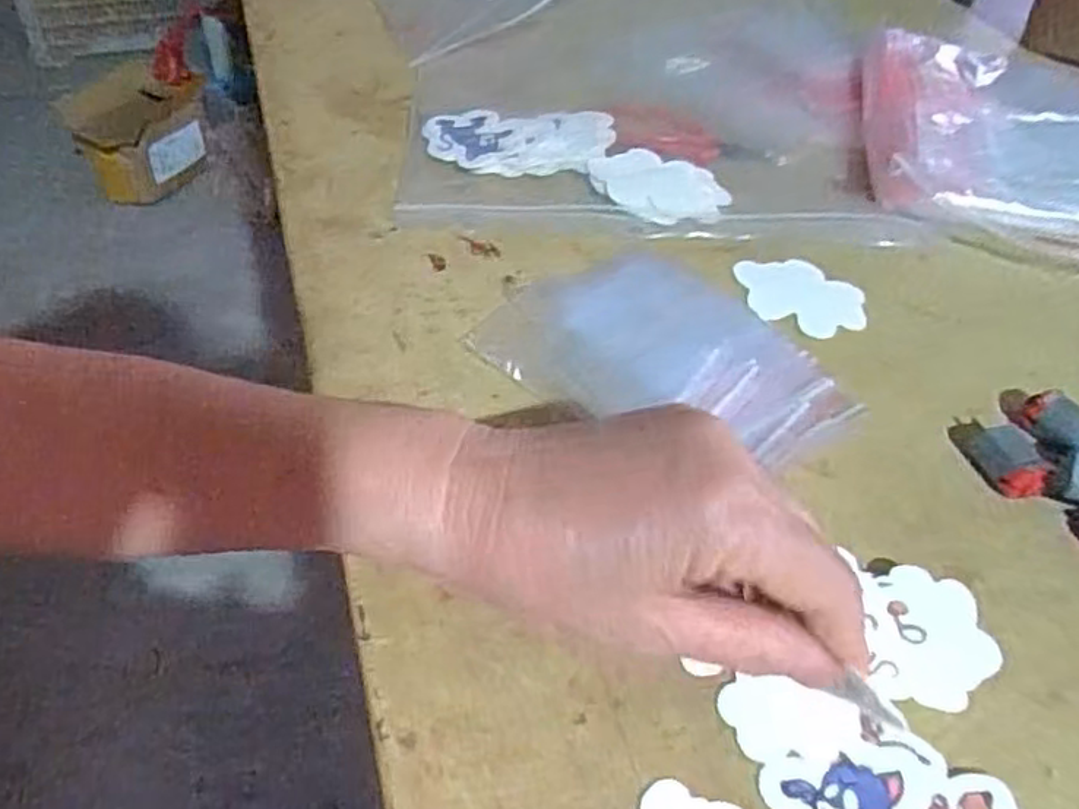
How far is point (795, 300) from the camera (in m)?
0.42
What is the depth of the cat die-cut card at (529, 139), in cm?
51.2
